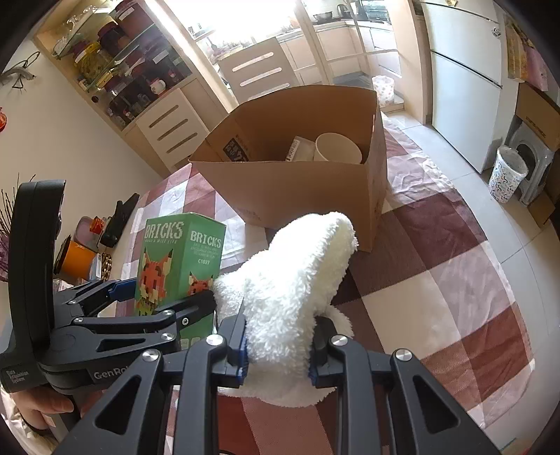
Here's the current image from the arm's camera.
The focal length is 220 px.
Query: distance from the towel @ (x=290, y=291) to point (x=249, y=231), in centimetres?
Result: ~28.5 cm
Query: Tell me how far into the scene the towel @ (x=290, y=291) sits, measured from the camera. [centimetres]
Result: ~9.6 cm
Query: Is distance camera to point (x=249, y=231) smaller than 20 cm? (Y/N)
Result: N
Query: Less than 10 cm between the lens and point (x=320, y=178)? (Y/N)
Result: N
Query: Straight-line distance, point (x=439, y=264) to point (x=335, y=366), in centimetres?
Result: ~24.7 cm
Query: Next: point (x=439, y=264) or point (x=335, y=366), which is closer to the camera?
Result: point (x=335, y=366)
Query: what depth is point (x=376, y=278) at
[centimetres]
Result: ~25.3 cm
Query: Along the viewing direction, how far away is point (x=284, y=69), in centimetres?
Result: ~85.7 cm
